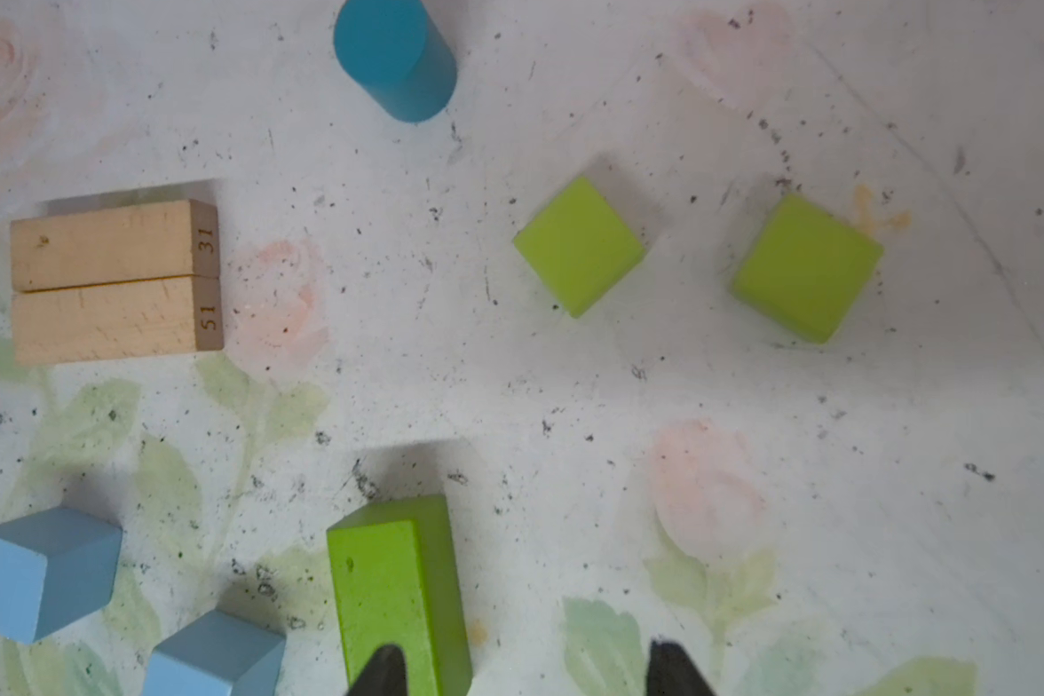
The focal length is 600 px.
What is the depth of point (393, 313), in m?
0.21
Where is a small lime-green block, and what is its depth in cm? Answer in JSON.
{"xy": [811, 259], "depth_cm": 17.1}
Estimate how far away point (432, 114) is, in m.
0.20
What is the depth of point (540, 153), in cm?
20.0
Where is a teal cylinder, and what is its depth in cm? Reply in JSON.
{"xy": [391, 49], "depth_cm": 17.6}
